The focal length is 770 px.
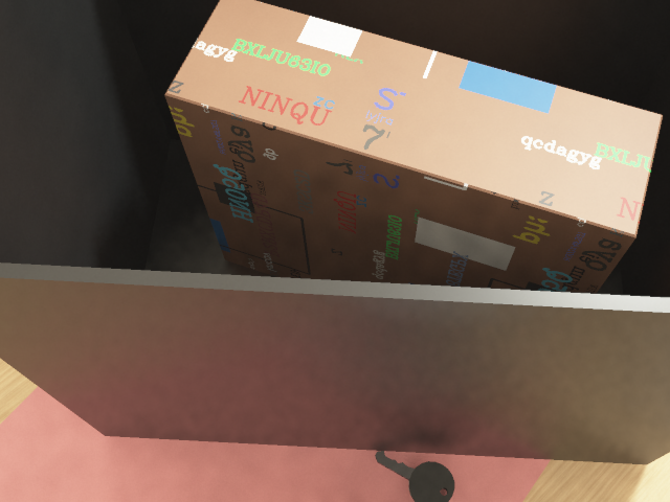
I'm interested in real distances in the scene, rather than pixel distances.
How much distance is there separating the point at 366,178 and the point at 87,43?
150 millimetres

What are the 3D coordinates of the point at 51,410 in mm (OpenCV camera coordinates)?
(-158, 89, 439)

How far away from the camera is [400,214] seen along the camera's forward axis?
1.128 ft

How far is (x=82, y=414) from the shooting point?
388 millimetres

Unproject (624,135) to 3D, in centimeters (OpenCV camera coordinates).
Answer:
(12.0, -4.8, 31.2)

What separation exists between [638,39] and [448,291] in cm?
24.2

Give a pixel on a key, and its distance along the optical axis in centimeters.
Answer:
(422, 479), 41.2 centimeters

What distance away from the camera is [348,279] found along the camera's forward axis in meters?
0.43

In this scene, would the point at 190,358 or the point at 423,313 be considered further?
the point at 190,358

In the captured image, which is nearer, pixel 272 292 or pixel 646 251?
pixel 272 292

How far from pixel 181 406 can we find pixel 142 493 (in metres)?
0.09

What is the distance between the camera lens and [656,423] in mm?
334

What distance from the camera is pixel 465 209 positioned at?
0.32 meters

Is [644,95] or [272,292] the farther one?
[644,95]

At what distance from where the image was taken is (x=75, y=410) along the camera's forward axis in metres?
0.38

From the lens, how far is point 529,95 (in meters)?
0.32

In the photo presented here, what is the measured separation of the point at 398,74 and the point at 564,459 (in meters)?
0.23

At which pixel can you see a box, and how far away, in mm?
[402, 159], 309 mm

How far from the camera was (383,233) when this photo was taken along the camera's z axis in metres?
0.37
